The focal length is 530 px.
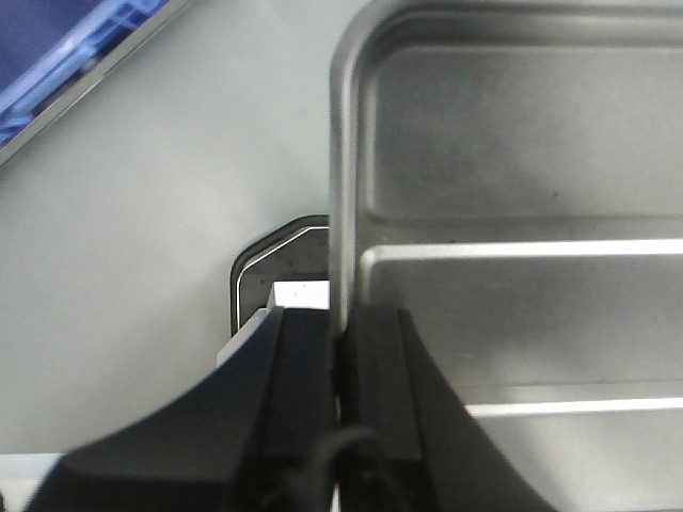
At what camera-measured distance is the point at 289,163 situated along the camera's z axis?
0.953 m

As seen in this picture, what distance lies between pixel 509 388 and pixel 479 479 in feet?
0.328

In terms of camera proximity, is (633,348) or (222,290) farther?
(222,290)

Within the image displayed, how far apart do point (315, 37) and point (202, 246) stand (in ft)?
1.472

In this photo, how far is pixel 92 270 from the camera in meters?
0.928

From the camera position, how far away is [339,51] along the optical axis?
115mm

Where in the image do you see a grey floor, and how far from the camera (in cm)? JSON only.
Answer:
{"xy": [128, 213], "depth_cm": 85.1}

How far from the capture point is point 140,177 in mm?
955

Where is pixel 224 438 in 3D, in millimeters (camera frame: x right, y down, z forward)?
(-14, 27, 69)

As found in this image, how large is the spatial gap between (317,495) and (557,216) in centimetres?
9.7

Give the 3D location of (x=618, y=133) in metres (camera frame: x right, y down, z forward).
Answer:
(0.073, -0.025, 0.134)

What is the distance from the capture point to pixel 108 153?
0.971m

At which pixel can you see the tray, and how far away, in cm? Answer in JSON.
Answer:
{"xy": [512, 160], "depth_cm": 13.2}

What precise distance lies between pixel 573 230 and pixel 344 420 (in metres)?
0.083

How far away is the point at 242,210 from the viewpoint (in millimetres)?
904

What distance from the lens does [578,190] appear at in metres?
0.137

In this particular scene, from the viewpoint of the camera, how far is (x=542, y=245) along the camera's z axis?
13.9 centimetres

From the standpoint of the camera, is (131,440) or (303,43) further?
(303,43)

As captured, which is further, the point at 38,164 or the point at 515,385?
the point at 38,164
